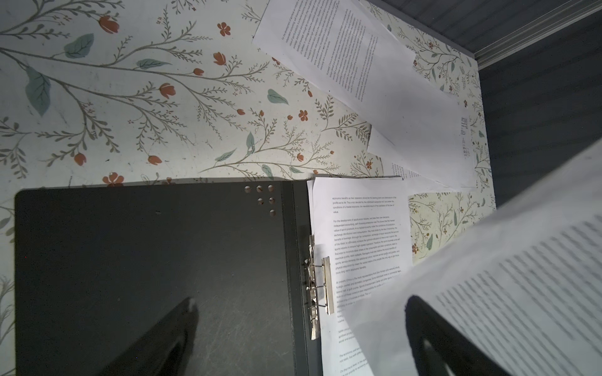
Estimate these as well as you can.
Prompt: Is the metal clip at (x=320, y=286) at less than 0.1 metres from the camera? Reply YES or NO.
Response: NO

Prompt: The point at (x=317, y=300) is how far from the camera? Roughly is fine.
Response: 0.29 metres

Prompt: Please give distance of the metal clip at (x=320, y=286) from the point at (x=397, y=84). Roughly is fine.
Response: 0.39 metres

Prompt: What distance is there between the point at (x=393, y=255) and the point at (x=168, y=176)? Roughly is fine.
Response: 0.36 metres

